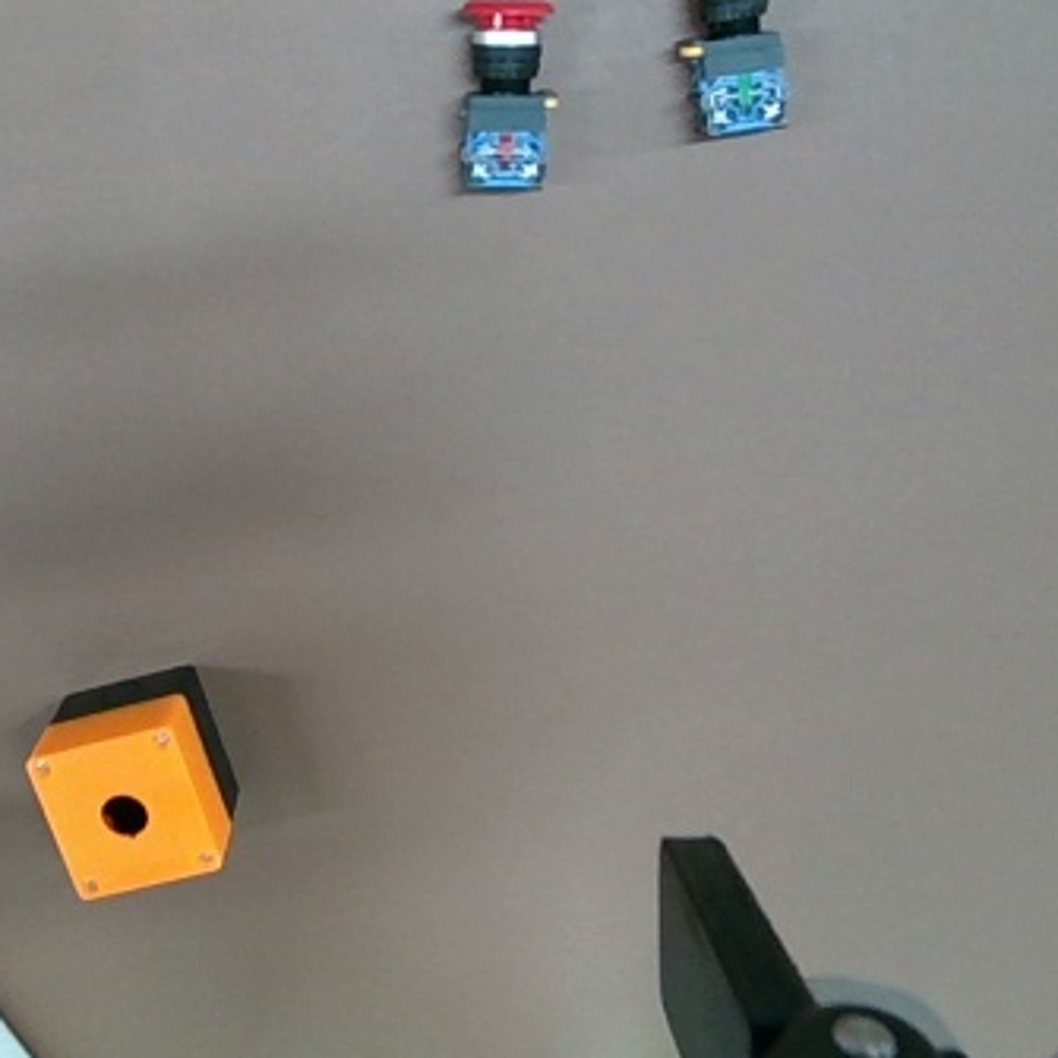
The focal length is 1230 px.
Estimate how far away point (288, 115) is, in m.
0.539
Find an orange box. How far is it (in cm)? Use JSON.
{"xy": [131, 775], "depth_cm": 55.9}
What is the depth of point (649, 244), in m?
0.548
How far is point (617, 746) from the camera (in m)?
0.615
